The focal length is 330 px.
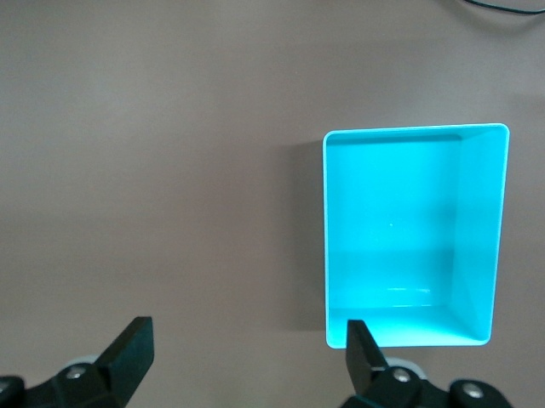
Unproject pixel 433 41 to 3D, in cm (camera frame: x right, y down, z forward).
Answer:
(24.3, -25.1, 49.7)

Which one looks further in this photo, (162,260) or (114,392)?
(162,260)

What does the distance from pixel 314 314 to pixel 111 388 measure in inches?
20.09

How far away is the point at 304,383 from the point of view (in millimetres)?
616

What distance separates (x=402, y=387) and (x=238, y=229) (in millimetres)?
476

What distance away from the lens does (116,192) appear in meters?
0.557

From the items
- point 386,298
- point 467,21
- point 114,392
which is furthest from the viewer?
point 386,298

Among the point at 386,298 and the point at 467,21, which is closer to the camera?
the point at 467,21

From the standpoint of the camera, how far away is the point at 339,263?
1.873 feet

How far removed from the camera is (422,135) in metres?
0.510

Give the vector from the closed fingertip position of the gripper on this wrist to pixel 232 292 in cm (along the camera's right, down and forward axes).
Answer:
(-6.5, 9.6, 42.2)

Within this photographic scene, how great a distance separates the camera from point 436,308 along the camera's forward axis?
575 millimetres

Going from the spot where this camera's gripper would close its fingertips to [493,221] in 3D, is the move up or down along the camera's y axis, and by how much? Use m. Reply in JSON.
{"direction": "up", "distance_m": 0.038}

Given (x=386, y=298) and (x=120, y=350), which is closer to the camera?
(x=120, y=350)

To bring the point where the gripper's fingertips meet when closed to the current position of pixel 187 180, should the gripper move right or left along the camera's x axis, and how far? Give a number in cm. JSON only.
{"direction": "left", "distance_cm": 13.4}

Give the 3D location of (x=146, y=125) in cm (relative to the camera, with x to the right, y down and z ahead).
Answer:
(-20.8, -13.0, 53.4)

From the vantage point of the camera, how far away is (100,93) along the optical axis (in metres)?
0.527

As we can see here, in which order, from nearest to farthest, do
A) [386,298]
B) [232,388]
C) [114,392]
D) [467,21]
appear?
[114,392]
[467,21]
[386,298]
[232,388]

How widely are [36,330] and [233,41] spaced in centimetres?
63.0

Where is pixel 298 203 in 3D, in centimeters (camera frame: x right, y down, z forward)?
(4.0, -0.3, 55.2)

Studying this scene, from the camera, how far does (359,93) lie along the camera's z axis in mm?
515

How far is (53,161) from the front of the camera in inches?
21.66

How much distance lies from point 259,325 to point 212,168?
0.966ft

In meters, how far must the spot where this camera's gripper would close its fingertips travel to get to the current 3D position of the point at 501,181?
0.410

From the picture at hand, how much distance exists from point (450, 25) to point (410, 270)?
15.54 inches

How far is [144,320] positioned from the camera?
0.466ft

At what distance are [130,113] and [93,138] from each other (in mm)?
77
